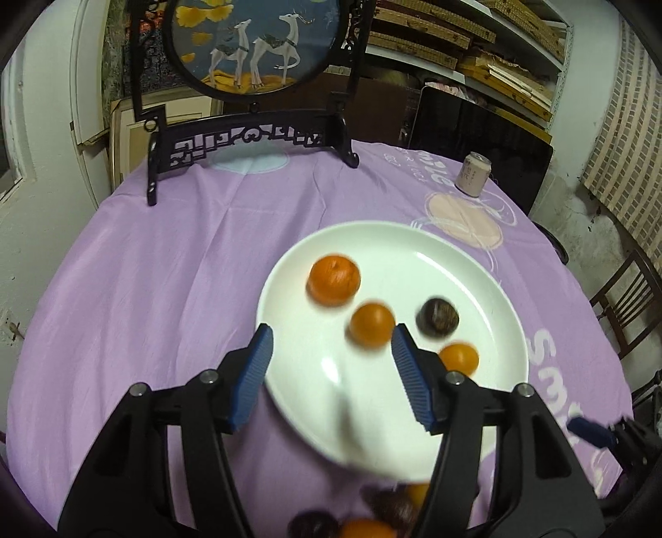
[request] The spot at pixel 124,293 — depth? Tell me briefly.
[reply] It's 7.8in away.
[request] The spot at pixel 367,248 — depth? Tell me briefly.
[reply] It's 10.9in away.
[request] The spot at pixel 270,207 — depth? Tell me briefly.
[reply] It's 13.2in away.
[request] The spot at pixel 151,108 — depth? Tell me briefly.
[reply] It's 10.5in away.
